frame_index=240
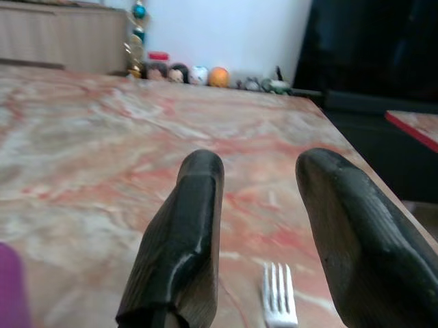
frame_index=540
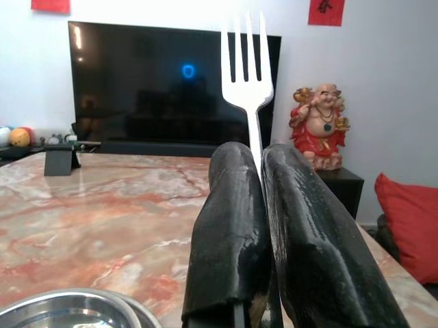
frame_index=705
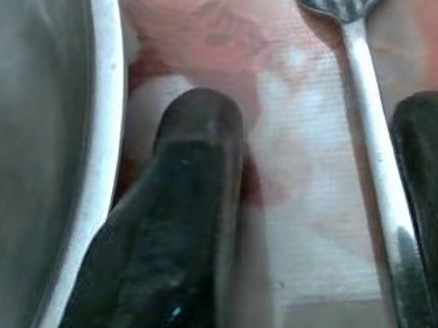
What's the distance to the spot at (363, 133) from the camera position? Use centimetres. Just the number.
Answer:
10.3
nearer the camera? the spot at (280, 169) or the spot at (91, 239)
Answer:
spot at (91, 239)
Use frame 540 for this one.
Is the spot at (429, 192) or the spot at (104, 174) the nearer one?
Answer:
spot at (104, 174)
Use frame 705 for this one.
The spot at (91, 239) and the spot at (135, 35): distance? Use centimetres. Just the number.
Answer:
6.3
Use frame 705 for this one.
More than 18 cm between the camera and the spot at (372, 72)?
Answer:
no
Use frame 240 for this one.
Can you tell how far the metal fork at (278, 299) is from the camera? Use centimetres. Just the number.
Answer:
20.1
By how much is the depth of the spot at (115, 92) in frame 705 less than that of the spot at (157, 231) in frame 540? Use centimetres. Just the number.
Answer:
36.2
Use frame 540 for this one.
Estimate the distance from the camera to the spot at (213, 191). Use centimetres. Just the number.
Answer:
7.4
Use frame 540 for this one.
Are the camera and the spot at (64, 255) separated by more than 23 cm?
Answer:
yes
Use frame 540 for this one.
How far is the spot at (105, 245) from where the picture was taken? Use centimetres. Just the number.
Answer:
39.6
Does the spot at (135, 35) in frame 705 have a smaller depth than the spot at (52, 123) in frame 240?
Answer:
yes
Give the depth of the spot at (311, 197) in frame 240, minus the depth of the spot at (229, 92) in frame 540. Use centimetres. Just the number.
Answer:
-3.3
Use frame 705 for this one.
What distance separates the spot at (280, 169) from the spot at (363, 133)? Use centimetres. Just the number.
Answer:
1.8
